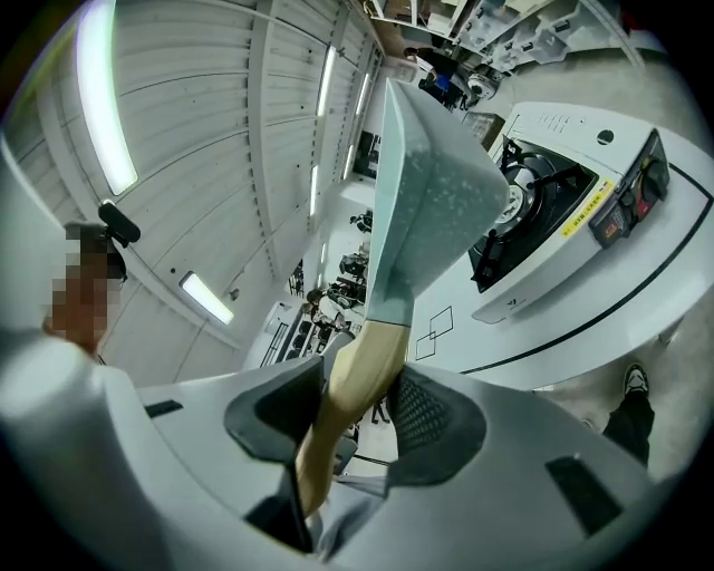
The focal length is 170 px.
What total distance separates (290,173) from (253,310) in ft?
10.206

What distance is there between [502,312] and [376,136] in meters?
5.515

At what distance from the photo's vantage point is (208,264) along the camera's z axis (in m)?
1.843

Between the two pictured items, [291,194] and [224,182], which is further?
[291,194]

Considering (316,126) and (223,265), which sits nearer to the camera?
(223,265)

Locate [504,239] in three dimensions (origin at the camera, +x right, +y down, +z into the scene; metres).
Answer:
(0.214, -0.058, 0.193)

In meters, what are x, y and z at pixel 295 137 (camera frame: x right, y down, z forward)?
(-1.151, -2.655, 2.487)

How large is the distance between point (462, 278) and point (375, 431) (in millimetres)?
2599

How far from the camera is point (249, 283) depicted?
3012 mm

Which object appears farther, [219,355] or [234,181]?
[219,355]

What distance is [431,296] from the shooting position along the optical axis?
53.1 centimetres

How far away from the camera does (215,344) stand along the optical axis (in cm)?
229.6

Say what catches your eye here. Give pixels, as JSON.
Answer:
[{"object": "handle", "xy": [340, 402]}, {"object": "pan", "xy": [430, 202]}]

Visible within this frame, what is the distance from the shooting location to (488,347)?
247 millimetres

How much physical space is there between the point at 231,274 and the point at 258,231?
0.917m

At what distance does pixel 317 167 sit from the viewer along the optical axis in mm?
3025

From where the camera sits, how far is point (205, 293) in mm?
1522

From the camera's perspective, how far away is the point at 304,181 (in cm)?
363.7
